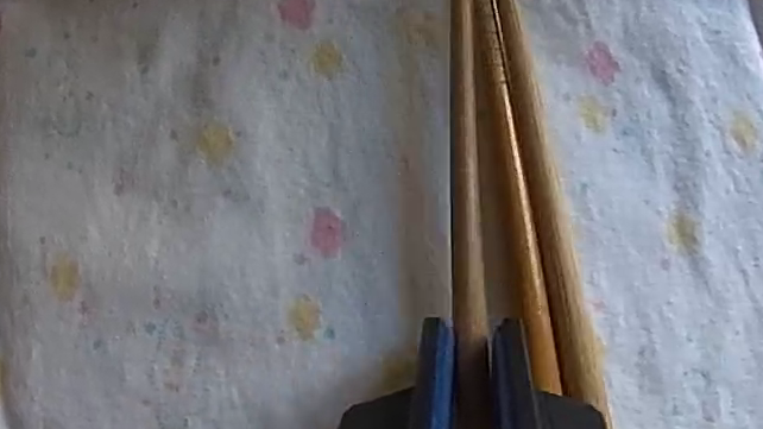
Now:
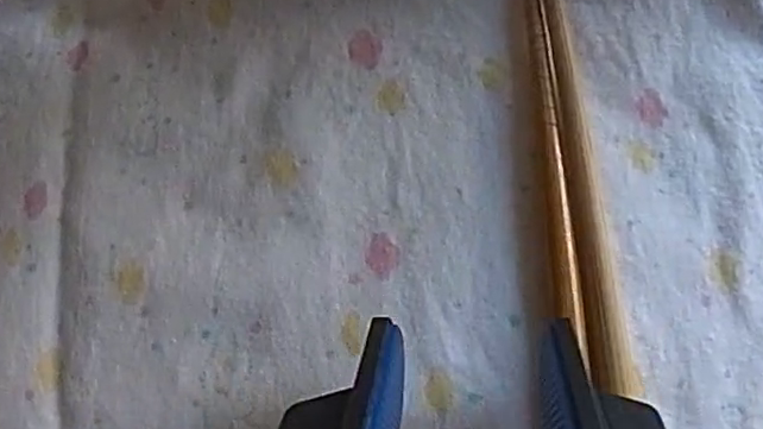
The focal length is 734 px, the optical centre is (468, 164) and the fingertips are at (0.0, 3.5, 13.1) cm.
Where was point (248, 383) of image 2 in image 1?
[198, 376]
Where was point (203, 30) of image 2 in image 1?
out of view
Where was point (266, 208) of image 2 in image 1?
[202, 187]
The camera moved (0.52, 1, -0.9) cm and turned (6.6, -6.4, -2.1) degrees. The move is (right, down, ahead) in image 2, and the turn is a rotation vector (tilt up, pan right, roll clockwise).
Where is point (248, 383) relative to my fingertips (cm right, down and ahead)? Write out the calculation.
Same point in image 1: (198, 376)
Lens distortion: noticeable, but triangulation still works here
With the camera's turn undone = (198, 376) rotated by (-6.6, 6.4, 2.1) degrees = (270, 453)
Parallax in y = 453 - 383 = 70 px
Pixels from centre = 453 - 164 = 289 px
Depth = (focal length * move down - pixels from centre * move ahead) / parallax = (734 * 1 - 289 * (-0.9)) / 70 = (734 - (-260.1)) / 70 = 994.1 / 70 = 14.2 cm
Right of the camera ≈ -4.5 cm
Down from the camera ≈ 4.5 cm
Offset = (right, down, depth) - fingertips = (-4.5, 4.5, 14.2) - (0.0, 3.5, 13.1) = (-4.5, 1.0, 1.1) cm
If I closed now, would that point be between the fingertips? maybe
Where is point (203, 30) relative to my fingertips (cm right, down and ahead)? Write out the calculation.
Same point in image 1: out of view, so can't triangulate
Estimated depth ≈ 17.1 cm
Right of the camera ≈ -6.5 cm
Down from the camera ≈ -3.3 cm
Offset = (right, down, depth) - fingertips = (-6.5, -3.3, 17.1) - (0.0, 3.5, 13.1) = (-6.5, -6.8, 4.0) cm
If I closed now, would that point be between the fingertips? no
